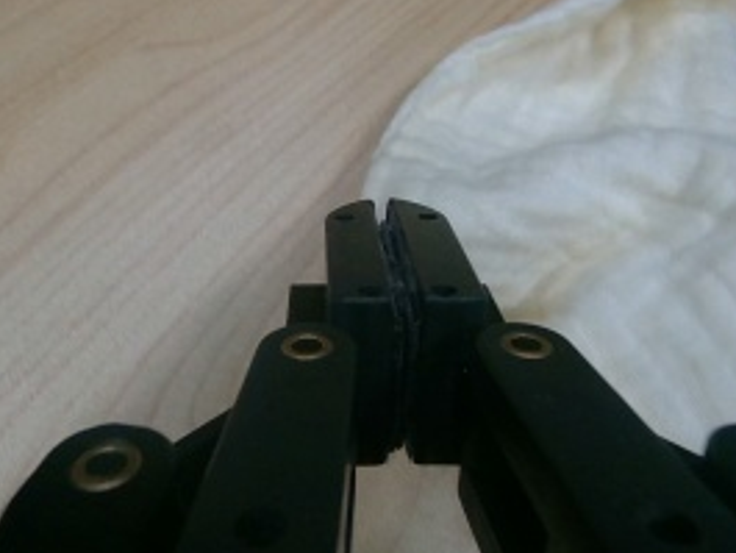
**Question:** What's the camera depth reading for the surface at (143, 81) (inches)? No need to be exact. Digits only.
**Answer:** 6

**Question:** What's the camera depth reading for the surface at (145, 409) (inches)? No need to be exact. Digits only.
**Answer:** 5

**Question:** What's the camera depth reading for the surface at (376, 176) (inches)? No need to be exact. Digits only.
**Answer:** 5

